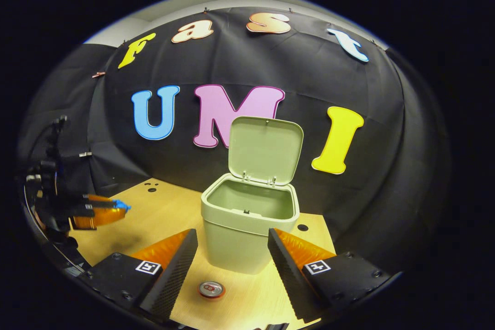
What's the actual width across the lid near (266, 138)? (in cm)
about 18.8 centimeters
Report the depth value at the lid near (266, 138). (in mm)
about 356 millimeters
